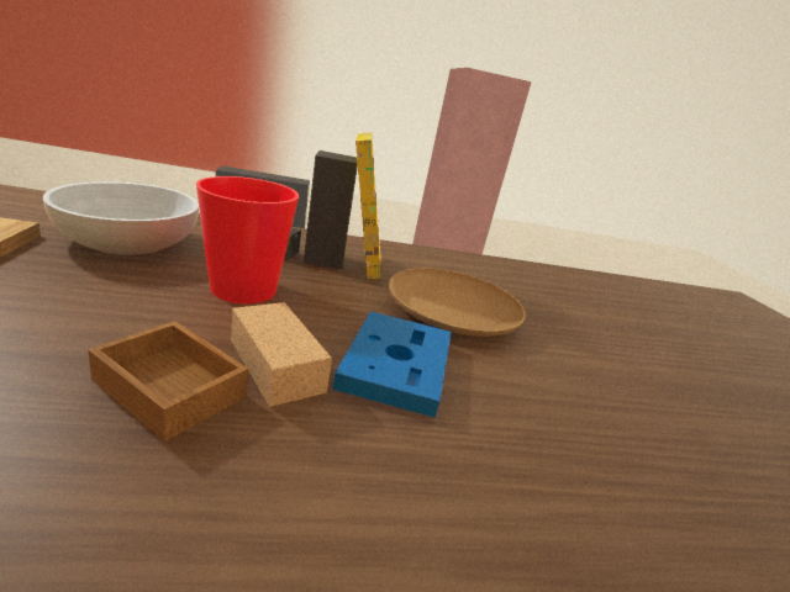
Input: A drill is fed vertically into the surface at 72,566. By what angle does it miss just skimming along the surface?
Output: 90°
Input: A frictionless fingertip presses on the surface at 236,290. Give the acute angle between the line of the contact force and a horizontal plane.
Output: 8°
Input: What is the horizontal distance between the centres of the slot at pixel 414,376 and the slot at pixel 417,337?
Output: 6.4 cm
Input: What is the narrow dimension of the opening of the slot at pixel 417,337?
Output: 1.2 cm
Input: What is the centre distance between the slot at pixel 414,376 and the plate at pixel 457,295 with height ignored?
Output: 17.9 cm
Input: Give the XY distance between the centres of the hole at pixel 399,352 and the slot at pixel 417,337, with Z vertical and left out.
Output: 3.5 cm
